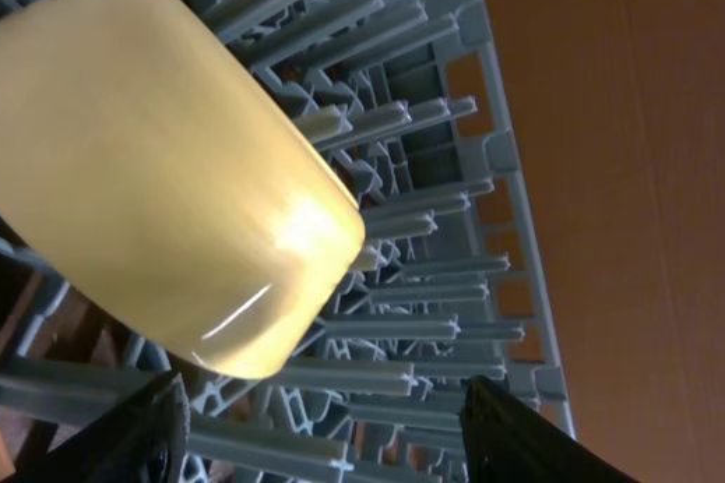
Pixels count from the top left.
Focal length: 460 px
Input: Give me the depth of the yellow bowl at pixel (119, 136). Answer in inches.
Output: 3.3 inches
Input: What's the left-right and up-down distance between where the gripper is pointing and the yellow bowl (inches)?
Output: 1.5 inches left, 2.1 inches up
